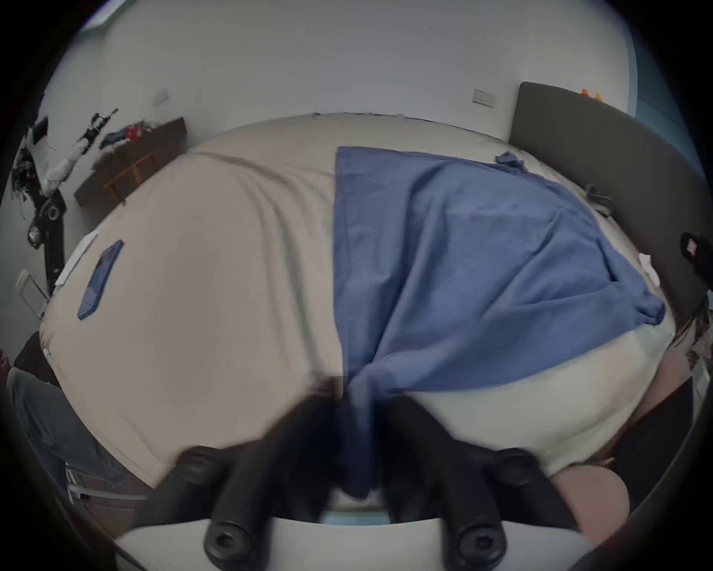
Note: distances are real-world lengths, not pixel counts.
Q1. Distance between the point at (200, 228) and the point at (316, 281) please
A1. Close to 20.3 cm.

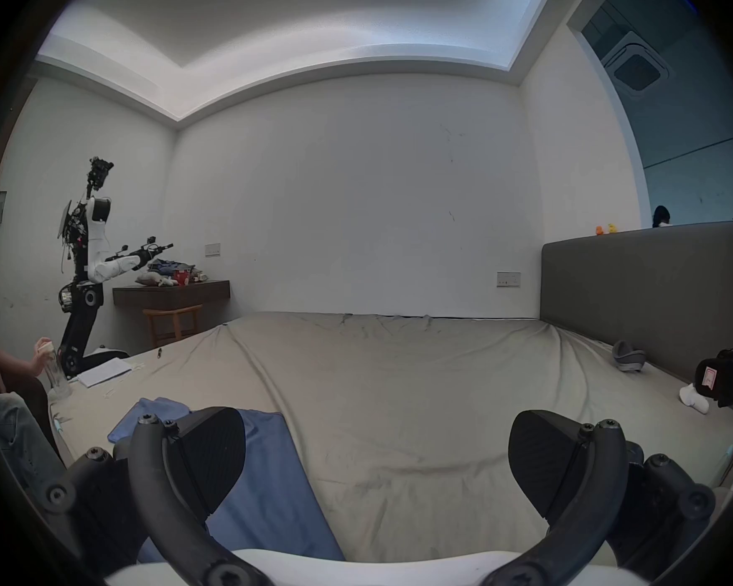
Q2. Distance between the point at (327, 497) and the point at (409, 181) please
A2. Close to 157.7 cm.

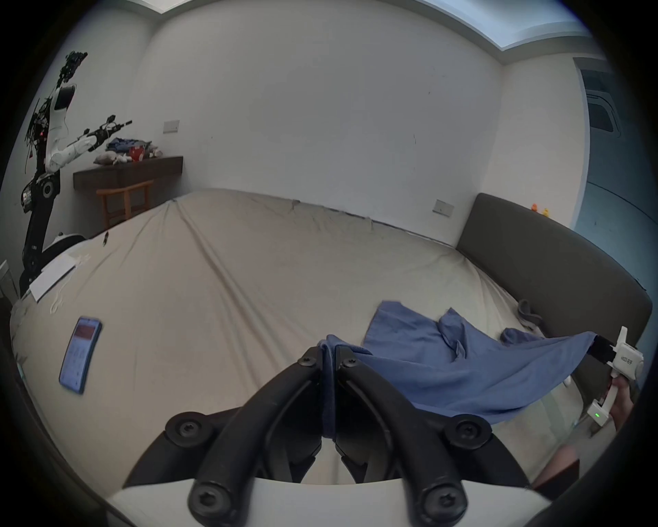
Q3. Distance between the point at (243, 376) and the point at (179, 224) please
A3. Close to 66.9 cm.

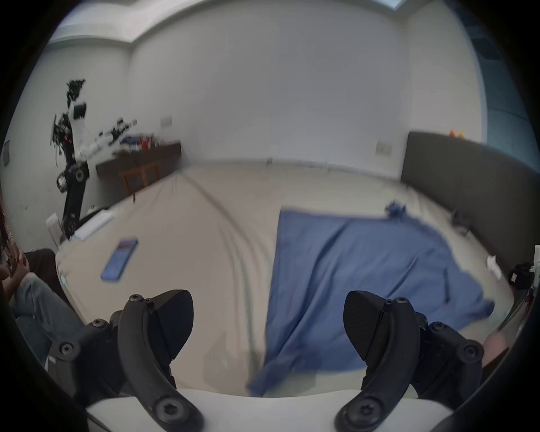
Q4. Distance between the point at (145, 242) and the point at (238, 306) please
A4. Close to 36.8 cm.

